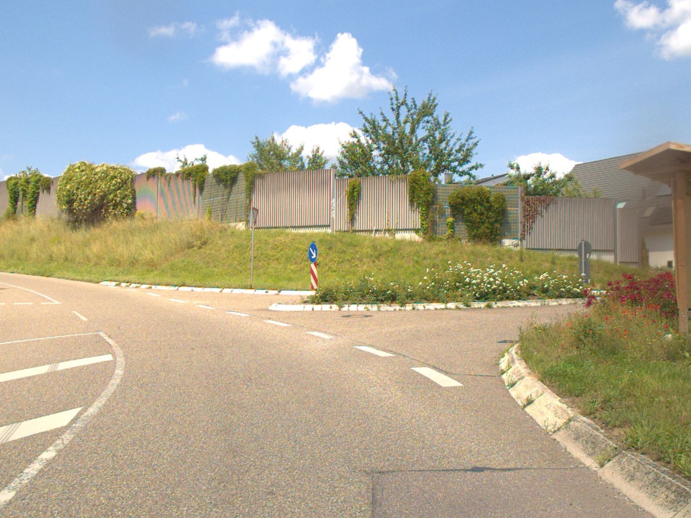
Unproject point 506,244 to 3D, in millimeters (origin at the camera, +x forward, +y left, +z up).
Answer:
(38876, -8240, 716)

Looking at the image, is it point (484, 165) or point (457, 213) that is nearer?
point (457, 213)

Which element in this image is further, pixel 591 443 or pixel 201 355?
pixel 201 355

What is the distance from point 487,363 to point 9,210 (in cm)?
6464

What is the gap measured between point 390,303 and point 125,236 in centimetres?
2905

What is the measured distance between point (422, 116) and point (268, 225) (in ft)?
35.5

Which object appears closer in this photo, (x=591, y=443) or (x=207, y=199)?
(x=591, y=443)

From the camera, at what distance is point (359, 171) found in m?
40.7

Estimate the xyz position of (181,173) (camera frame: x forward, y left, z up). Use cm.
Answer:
(4732, 1032, 510)

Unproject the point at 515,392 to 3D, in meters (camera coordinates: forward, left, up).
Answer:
(8.13, -1.81, -1.36)

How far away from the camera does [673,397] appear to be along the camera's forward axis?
21.5 ft

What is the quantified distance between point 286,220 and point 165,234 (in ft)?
24.4

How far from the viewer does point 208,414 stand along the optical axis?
7222 mm

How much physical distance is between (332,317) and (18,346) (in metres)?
8.19

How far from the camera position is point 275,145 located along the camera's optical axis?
50.4m

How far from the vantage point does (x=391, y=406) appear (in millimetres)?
7566

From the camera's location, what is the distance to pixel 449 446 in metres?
6.12

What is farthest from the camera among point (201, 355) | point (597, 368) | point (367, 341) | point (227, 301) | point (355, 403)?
point (227, 301)

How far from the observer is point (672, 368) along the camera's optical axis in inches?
335

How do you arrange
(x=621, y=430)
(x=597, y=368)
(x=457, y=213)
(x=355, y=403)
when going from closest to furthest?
(x=621, y=430), (x=355, y=403), (x=597, y=368), (x=457, y=213)

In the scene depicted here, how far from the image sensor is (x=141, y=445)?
6125 mm

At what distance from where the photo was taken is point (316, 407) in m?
7.67

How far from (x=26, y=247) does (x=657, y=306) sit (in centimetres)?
4883
